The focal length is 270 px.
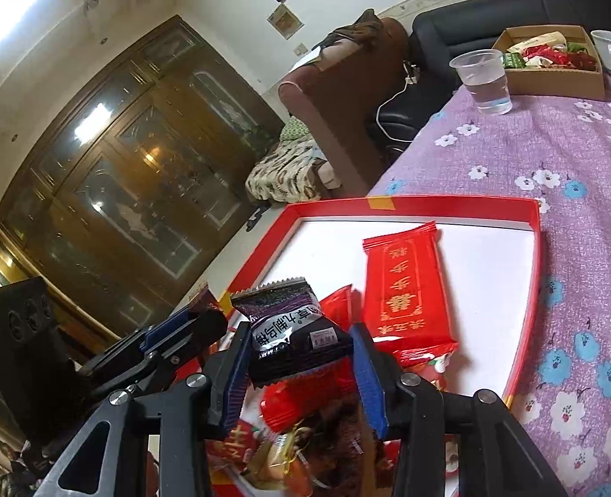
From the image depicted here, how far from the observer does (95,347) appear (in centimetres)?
226.9

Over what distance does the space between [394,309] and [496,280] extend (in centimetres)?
7.2

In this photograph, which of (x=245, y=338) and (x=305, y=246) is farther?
(x=305, y=246)

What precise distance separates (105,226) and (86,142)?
972 mm

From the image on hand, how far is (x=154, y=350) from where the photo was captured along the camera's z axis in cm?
12.3

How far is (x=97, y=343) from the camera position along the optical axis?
2289mm

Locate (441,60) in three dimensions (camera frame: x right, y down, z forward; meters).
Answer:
(0.715, -0.989, 1.024)

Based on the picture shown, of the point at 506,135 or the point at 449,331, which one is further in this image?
the point at 506,135

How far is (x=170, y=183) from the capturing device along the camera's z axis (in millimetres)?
2589

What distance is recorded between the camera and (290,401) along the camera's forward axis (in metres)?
0.118

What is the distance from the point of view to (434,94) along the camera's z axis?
103.3 cm

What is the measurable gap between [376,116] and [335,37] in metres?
0.498

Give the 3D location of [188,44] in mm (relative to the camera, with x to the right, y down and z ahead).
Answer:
(-1344, -2429, 2282)

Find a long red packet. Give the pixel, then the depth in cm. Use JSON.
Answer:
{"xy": [406, 282], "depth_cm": 16.3}

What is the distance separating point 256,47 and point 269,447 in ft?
10.141

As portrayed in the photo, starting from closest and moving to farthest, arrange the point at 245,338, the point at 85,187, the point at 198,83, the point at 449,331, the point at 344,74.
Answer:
the point at 245,338 → the point at 449,331 → the point at 344,74 → the point at 85,187 → the point at 198,83

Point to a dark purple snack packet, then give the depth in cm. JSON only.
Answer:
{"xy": [292, 330], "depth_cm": 10.9}

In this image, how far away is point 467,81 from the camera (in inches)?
9.50

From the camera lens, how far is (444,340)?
0.405 feet
